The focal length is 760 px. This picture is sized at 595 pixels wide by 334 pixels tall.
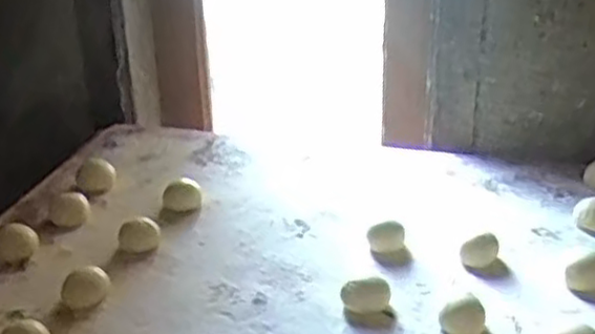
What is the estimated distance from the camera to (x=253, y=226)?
2.204 ft

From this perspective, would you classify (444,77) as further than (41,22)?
No

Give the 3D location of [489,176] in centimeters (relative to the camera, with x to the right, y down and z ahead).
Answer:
(18.5, 1.0, 73.4)

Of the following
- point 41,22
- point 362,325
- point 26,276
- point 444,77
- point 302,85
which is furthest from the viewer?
point 302,85

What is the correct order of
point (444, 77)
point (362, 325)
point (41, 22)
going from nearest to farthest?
1. point (362, 325)
2. point (444, 77)
3. point (41, 22)

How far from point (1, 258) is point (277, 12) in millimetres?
621

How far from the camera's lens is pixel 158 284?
1.951ft

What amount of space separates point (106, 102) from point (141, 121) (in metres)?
0.090

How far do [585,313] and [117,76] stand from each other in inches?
24.27

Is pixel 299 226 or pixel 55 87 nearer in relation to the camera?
pixel 299 226

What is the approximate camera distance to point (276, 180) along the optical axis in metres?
1.175

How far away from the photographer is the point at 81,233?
0.660 meters

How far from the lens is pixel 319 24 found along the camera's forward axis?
3.500 ft

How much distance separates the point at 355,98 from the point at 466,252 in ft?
1.464

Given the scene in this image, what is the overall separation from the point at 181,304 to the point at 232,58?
0.706 metres

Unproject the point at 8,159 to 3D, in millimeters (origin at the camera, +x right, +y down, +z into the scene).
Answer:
(-412, -11, 1094)

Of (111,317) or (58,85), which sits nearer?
(111,317)

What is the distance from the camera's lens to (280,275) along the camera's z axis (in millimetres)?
594

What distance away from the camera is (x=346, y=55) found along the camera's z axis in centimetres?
102.3

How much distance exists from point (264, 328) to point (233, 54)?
0.748 m

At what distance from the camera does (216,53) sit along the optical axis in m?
1.226

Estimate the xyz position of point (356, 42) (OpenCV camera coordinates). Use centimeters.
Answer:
(7.7, -16.2, 99.0)

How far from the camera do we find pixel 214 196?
0.716 metres
